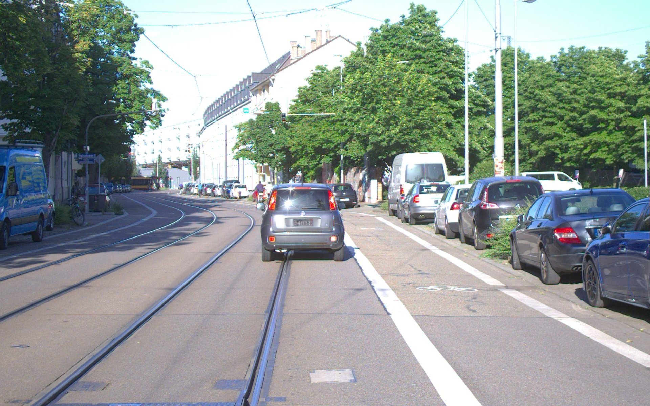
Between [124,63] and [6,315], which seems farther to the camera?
[124,63]

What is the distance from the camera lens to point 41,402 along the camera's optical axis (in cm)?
837

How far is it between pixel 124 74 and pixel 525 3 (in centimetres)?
3508

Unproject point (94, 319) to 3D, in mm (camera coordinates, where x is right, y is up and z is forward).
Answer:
(-2634, -1382, 13416)

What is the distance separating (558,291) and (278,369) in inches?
346

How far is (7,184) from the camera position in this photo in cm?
3020

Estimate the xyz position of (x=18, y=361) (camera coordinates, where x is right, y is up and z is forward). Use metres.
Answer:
(-2.66, -1.41, 10.16)

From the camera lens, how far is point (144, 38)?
2965 inches

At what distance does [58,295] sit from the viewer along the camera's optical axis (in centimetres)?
1648

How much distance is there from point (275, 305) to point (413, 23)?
55.7 m

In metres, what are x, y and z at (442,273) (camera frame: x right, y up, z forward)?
(2.13, -1.33, 20.60)

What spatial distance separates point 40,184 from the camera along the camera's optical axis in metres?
31.4

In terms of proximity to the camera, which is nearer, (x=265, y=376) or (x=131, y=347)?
(x=265, y=376)

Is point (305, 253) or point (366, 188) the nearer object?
point (305, 253)

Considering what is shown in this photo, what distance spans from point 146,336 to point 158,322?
1533 millimetres

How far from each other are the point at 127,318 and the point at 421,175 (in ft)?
107

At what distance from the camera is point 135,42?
7622 cm

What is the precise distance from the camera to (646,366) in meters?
10.2

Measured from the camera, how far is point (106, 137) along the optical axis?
74.0 m

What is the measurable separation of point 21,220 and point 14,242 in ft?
2.61

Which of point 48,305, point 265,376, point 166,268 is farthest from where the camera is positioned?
point 166,268

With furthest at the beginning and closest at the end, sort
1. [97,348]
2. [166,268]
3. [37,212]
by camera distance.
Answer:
[37,212] > [166,268] > [97,348]

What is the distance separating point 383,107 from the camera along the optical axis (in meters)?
55.3
